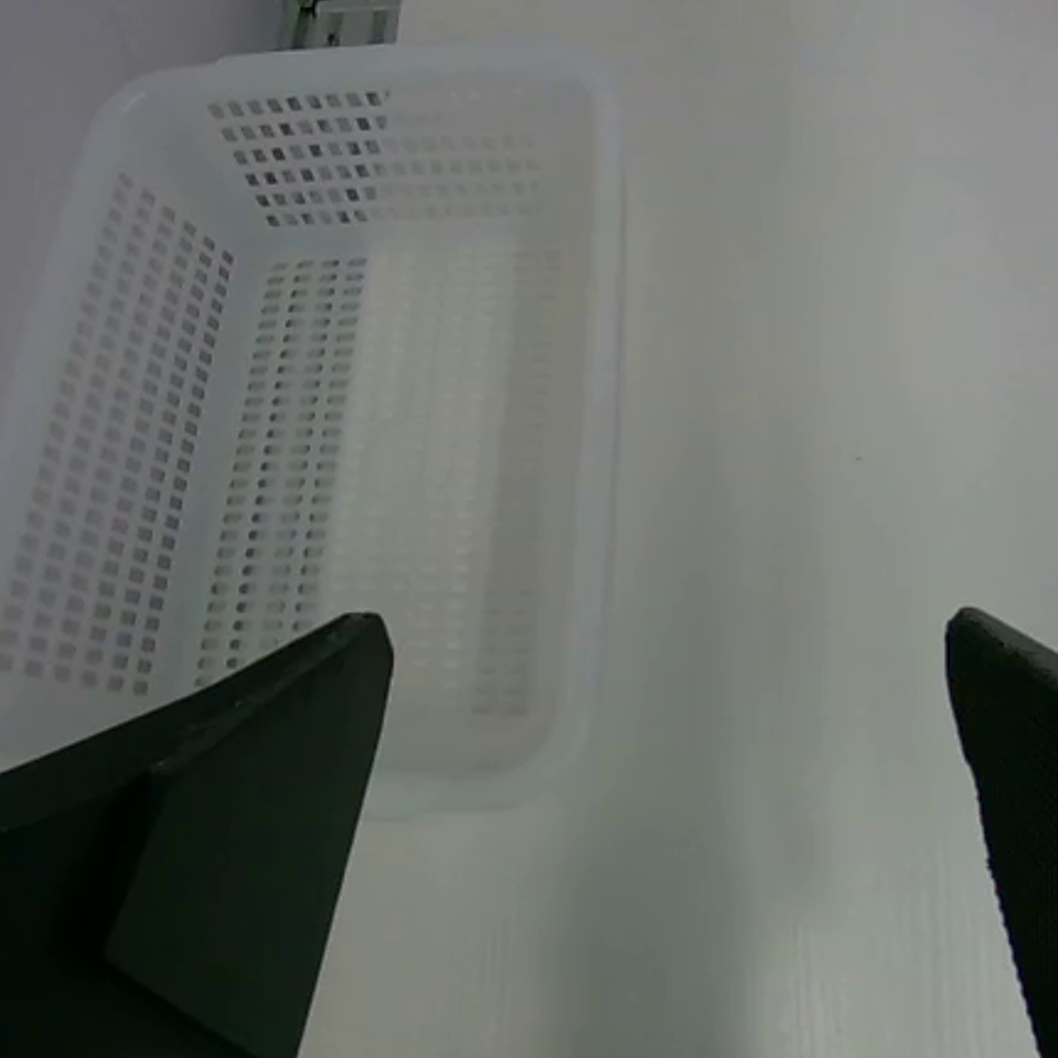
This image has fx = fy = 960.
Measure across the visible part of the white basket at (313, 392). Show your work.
Physical size ~ 26.6 cm
Opposite edges: (12, 396), (613, 446)
Apparent size = sqrt((613 - 12)**2 + (446 - 396)**2) = 603 px
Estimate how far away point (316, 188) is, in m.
0.522
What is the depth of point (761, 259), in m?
0.528
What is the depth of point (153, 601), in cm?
47.6
